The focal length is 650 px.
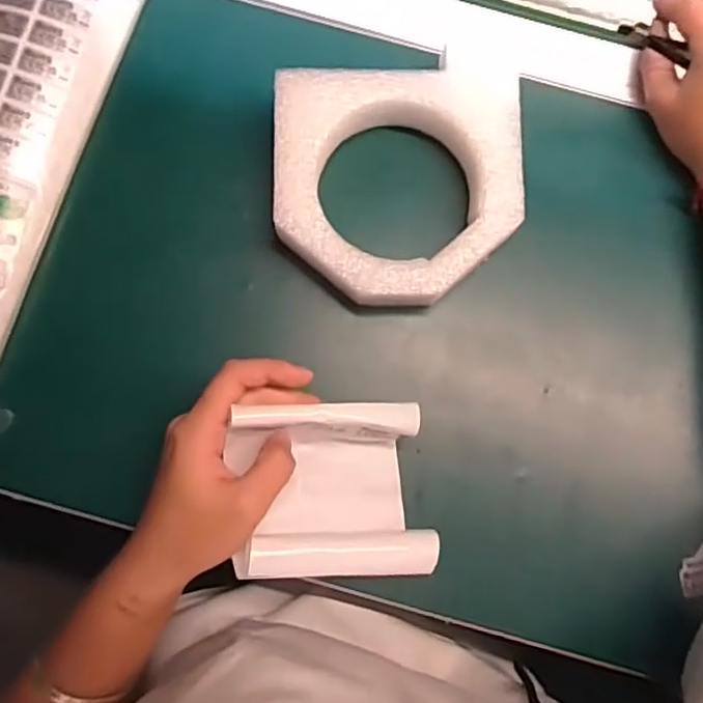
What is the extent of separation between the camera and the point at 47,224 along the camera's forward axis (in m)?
0.404

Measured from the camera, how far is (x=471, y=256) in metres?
0.377

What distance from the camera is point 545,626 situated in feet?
1.270

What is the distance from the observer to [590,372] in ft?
1.324

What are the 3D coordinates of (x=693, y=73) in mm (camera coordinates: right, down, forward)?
(205, -167, 391)

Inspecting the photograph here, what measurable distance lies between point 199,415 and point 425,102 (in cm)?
22.6

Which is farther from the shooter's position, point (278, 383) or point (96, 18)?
point (96, 18)

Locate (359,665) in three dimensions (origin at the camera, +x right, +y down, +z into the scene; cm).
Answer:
(0.4, 17.2, 35.8)

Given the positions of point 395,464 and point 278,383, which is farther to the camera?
point 395,464

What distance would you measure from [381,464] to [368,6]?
1.230ft

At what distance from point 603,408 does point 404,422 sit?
0.436ft

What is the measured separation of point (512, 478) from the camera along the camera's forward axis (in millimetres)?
397

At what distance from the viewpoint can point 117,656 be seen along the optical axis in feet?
1.149

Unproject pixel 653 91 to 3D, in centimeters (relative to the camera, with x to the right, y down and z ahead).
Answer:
(19.0, -16.3, 41.0)

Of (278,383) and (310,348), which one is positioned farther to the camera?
(310,348)

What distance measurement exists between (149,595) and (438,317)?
0.228 m

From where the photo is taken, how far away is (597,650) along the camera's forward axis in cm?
38.3

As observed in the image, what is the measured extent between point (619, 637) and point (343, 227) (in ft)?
0.986

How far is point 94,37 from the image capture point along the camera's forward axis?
411 mm

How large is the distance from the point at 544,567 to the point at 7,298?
0.361m

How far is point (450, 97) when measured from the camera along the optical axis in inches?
15.38
